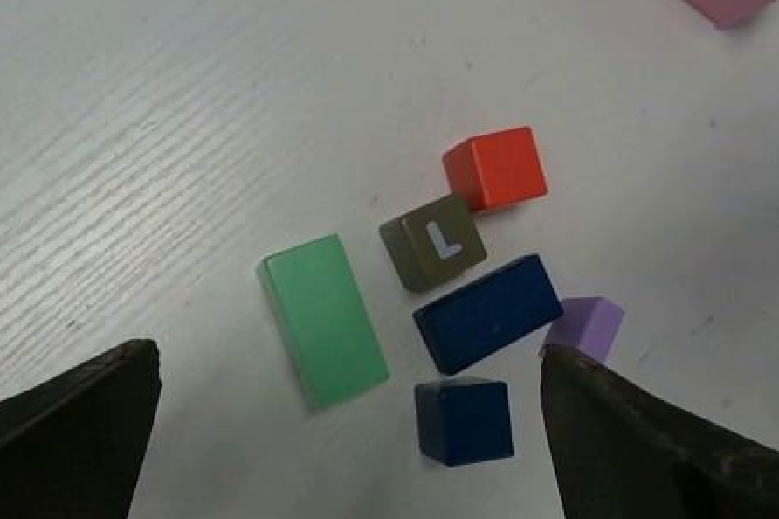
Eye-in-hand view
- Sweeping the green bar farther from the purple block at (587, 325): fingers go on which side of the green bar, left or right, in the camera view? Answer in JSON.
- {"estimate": "right"}
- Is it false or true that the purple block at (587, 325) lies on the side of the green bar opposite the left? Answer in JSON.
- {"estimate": "true"}
